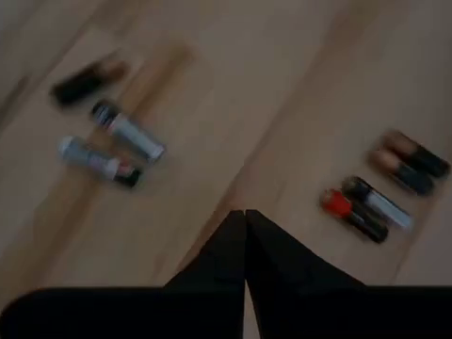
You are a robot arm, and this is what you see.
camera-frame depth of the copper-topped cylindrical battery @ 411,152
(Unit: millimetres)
212
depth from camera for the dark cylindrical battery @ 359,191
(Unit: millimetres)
204
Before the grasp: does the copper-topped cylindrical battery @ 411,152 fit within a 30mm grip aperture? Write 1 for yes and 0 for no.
1
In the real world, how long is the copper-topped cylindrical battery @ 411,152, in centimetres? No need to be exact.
5
